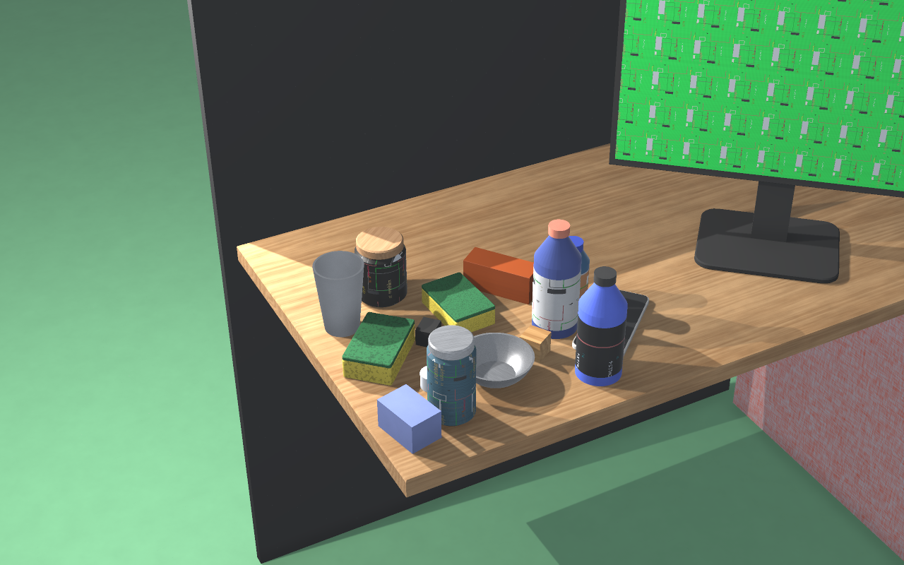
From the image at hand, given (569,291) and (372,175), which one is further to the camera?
(372,175)

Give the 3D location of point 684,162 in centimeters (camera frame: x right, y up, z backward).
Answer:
(35.9, 18.5, -209.5)

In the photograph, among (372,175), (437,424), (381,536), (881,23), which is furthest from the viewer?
(381,536)

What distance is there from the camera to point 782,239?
2141 millimetres

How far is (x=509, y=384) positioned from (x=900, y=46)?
2.398 ft

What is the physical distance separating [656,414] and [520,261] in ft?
3.484

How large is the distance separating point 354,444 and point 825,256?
38.21 inches

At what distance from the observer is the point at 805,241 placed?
7.032ft

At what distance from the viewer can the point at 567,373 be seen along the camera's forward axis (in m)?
1.891

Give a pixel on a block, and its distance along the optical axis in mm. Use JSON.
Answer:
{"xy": [409, 419], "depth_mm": 1744}

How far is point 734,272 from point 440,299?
468 mm

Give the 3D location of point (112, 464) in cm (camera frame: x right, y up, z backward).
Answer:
(-71.9, -38.6, -287.1)

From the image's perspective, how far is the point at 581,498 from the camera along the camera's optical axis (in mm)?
2779

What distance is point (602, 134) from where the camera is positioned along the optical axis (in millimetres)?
2480

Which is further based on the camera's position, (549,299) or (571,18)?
(571,18)

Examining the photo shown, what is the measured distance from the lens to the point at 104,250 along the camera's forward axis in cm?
354.3

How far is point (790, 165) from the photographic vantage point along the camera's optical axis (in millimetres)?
2054

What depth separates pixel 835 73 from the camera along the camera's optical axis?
195.5cm
